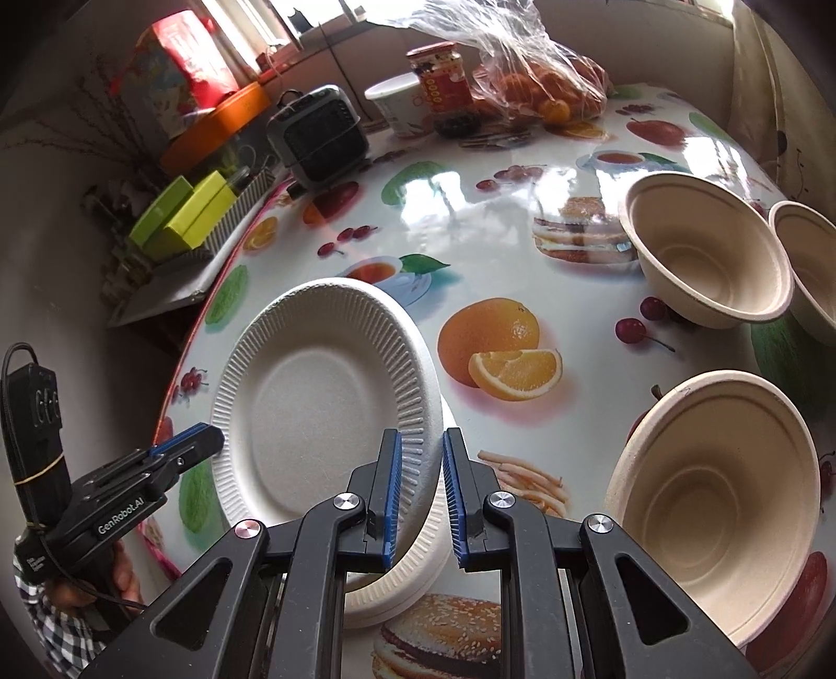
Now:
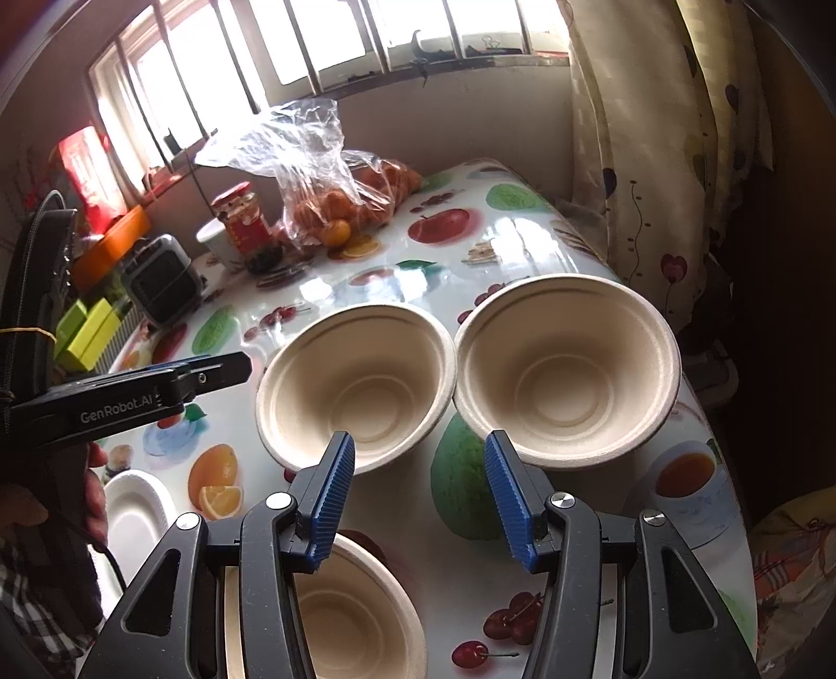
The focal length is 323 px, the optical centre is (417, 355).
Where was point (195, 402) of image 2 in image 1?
[418, 255]
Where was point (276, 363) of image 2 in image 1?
[626, 201]
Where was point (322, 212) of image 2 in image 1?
[543, 87]
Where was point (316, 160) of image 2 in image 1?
[521, 40]
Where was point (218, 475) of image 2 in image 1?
[502, 337]
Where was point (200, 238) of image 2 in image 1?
[371, 95]
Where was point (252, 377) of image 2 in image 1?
[518, 227]
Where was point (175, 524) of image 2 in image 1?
on the gripper
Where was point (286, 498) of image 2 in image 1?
on the gripper
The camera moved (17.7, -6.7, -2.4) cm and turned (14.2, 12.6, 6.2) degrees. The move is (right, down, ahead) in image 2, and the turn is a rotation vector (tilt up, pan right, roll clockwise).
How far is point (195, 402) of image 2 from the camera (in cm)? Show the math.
In image 1: (418, 255)
Lens distortion: too large to triangulate
Estimated depth ≈ 28.5 cm
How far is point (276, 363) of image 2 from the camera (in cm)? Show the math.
In image 1: (626, 201)
Lens distortion: too large to triangulate
Estimated depth ≈ 21.1 cm
